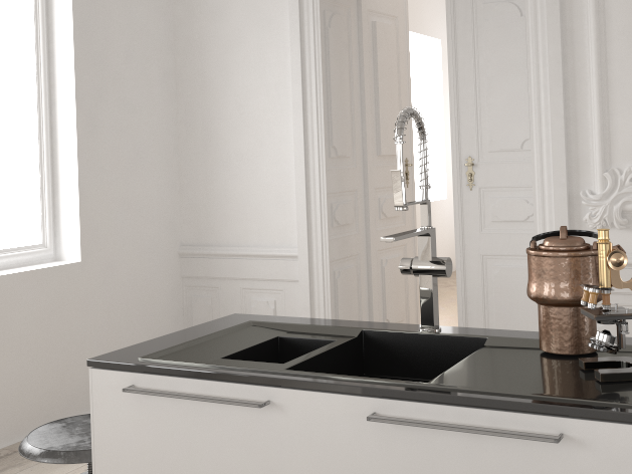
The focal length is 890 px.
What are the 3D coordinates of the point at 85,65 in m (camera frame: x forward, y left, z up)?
(4.86, 1.27, 0.95)

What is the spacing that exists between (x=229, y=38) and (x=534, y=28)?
188 centimetres

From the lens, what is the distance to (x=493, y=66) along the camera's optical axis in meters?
5.13

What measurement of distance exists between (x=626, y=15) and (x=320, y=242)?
208 cm

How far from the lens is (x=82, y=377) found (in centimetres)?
492

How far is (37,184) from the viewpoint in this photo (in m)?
4.85

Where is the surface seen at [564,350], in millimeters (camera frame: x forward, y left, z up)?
(2001, -550, -251)

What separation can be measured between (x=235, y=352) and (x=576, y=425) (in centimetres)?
89

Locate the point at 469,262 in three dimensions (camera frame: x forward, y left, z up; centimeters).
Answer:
(535, -92, -15)

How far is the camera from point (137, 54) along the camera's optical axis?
523 cm

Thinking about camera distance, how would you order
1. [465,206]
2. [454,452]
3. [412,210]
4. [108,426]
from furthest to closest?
1. [412,210]
2. [465,206]
3. [108,426]
4. [454,452]

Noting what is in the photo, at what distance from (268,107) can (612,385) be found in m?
3.76

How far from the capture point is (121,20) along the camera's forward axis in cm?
510

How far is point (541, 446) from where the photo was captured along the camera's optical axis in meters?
1.64

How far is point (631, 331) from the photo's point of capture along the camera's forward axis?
4.37 metres

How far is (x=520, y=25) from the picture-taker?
16.5ft

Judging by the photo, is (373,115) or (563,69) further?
(373,115)

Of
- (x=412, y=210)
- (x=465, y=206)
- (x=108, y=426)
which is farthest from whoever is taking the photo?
(x=412, y=210)

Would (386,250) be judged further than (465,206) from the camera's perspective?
Yes

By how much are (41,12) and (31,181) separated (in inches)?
36.4

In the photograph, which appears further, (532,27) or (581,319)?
(532,27)

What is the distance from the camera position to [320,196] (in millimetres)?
5135

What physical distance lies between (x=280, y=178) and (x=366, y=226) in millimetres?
727
